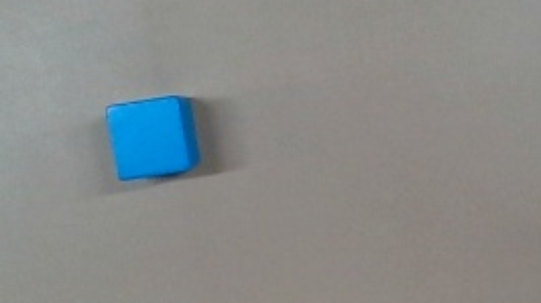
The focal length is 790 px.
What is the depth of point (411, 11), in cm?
54.3
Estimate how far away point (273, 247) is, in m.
0.570
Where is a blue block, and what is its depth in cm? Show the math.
Pixel: (151, 133)
Endpoints: (112, 144), (196, 130)
Span in the image = sqrt((196 - 112)**2 + (144 - 130)**2) = 85 px
Actual span ~ 5.5 cm
Distance = focal length * actual span / span in the image = 790 * 5.5 / 85 = 51.1 cm
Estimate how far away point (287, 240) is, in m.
0.570
